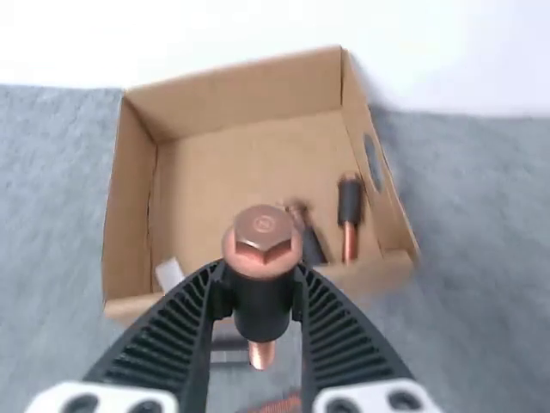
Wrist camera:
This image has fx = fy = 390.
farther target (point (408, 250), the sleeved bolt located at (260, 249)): Point (408, 250).
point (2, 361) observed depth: 28.8 cm.
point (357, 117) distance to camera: 31.7 cm.
